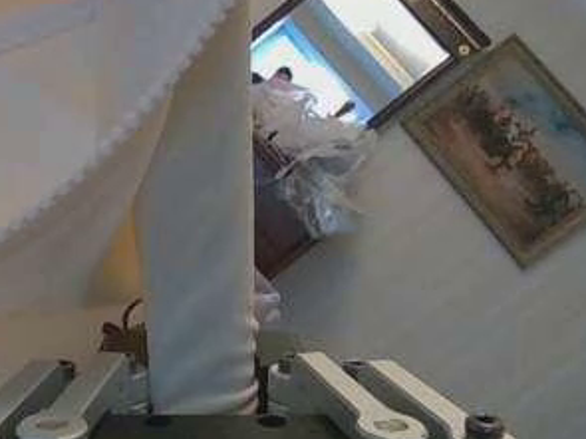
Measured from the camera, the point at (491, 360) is 3.49 m away.
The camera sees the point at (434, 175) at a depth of 3.52 m.
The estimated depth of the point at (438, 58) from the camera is 3.50 m.
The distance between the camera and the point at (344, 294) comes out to 3.52 m.
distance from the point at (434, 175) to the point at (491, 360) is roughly 0.81 m
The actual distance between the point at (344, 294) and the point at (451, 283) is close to 0.45 m.
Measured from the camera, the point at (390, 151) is 3.53 m away.
